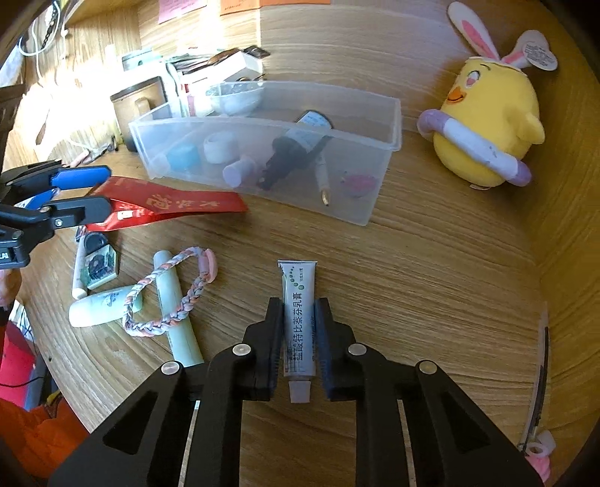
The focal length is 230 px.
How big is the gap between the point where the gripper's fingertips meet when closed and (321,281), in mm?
29

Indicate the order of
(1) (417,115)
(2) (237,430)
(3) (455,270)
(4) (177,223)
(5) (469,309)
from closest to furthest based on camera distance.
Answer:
1. (2) (237,430)
2. (5) (469,309)
3. (3) (455,270)
4. (4) (177,223)
5. (1) (417,115)

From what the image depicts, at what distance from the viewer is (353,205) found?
166 mm

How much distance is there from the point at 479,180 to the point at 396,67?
0.216 metres

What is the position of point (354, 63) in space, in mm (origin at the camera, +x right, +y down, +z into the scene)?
(94, -296, 273)

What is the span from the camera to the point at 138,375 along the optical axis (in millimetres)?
102

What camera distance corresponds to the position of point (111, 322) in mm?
122

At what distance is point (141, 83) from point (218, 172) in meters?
0.230

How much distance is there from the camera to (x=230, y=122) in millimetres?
144

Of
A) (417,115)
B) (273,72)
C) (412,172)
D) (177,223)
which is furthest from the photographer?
(273,72)

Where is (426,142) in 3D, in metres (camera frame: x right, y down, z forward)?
(0.210, -0.171, 0.300)

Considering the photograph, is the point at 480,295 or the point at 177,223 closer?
the point at 480,295

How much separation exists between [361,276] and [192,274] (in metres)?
0.117

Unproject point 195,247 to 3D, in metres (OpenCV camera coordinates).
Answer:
(-0.066, -0.001, 0.144)

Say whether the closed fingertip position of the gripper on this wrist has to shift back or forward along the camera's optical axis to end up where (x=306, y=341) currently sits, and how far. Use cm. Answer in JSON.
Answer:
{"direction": "back", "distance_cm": 2.4}

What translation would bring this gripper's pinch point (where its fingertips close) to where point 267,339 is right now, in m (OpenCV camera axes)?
(-0.012, -0.002, -0.045)

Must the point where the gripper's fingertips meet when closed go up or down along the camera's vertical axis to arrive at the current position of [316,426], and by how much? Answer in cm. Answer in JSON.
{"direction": "down", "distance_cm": 5.3}

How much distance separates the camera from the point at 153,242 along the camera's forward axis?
0.171 meters

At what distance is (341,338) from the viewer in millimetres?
85

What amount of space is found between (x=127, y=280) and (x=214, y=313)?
8.5 centimetres

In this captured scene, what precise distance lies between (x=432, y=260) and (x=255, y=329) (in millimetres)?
141

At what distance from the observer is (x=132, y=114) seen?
237 millimetres

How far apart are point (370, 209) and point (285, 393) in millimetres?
134

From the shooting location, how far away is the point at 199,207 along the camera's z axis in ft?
0.500

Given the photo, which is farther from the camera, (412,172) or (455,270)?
(412,172)

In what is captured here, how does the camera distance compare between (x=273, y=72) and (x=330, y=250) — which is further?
(x=273, y=72)

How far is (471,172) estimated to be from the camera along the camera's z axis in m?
0.195
